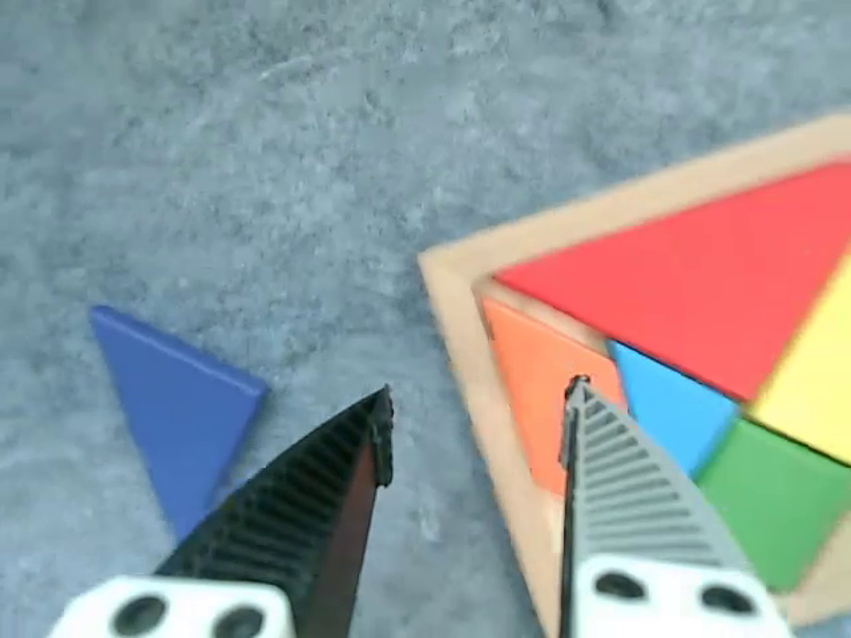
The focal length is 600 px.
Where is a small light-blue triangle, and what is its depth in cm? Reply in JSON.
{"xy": [684, 415], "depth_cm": 13.9}
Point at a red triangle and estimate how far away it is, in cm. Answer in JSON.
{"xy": [708, 289], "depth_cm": 13.5}
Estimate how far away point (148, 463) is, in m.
0.146
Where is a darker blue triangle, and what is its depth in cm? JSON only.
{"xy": [190, 406], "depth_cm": 14.4}
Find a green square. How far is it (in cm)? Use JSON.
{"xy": [781, 495], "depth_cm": 14.0}
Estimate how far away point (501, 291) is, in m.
0.138
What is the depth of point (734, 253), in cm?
13.3
